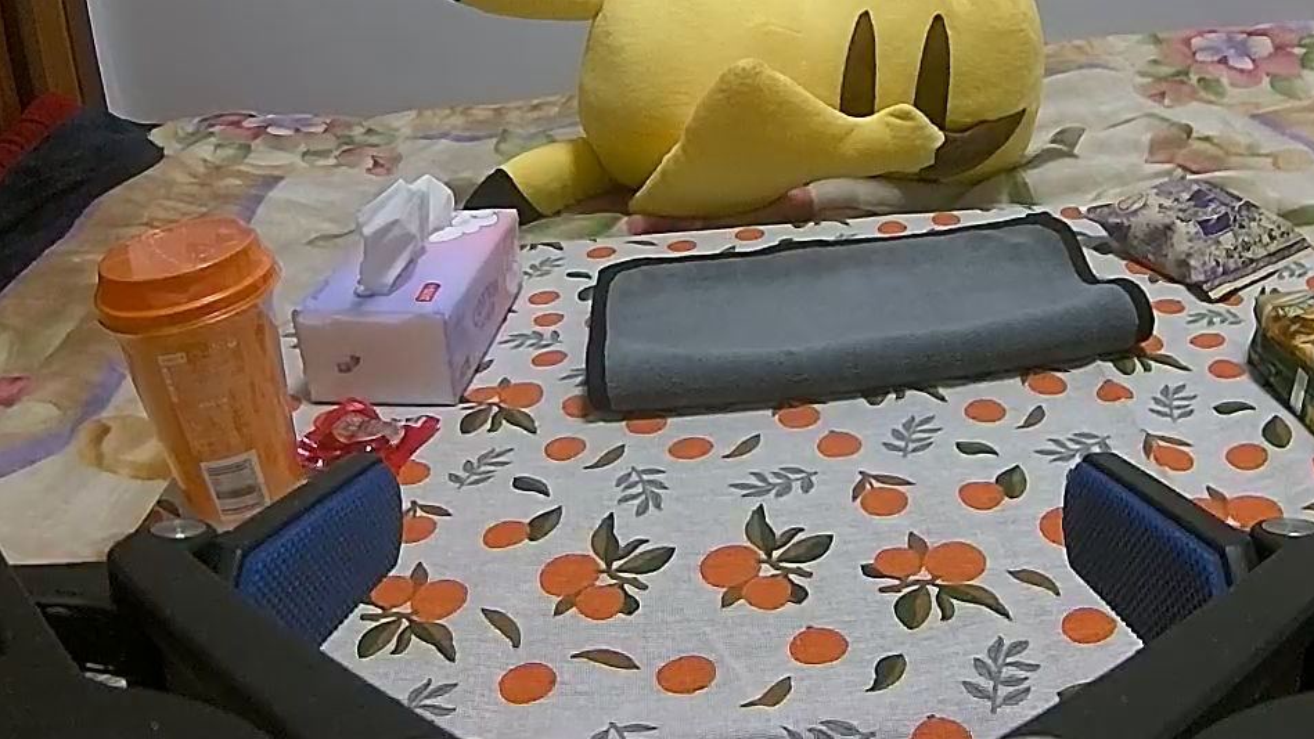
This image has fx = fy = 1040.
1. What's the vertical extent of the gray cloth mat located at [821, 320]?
28 millimeters
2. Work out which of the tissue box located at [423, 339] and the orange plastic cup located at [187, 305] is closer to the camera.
The orange plastic cup
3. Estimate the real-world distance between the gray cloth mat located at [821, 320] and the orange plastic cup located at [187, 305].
327 millimeters
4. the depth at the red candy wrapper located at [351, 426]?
484 millimeters
